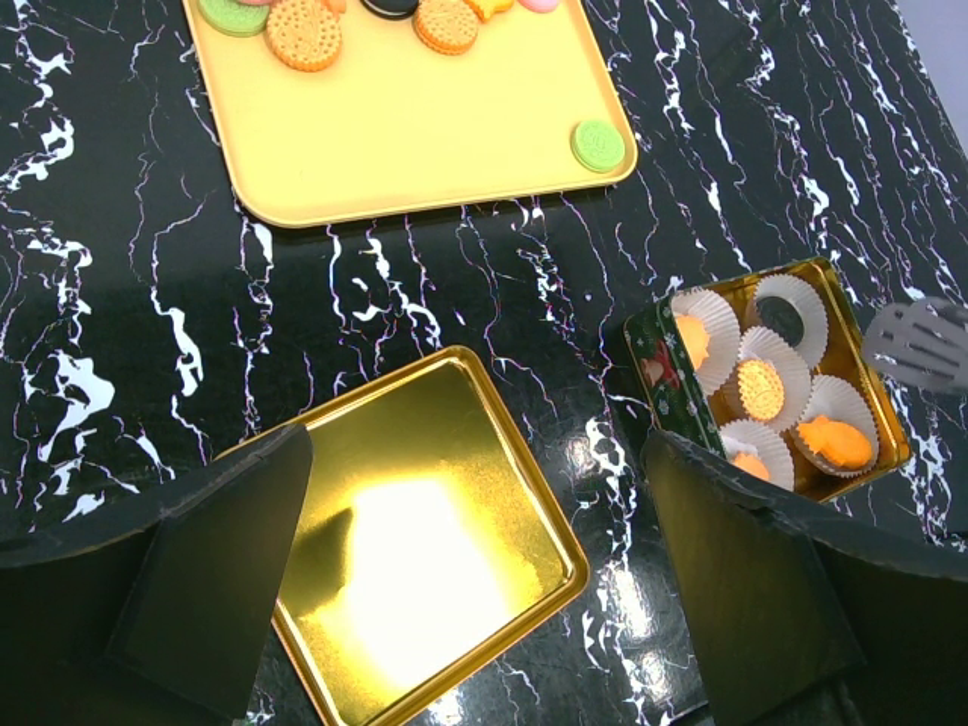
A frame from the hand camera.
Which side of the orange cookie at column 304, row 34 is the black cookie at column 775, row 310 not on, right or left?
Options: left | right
left
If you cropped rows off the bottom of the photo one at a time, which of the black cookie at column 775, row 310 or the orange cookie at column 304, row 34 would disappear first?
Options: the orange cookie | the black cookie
the black cookie
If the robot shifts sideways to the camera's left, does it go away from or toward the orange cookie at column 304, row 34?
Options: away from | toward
toward
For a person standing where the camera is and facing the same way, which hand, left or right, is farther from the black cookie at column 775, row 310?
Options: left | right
left
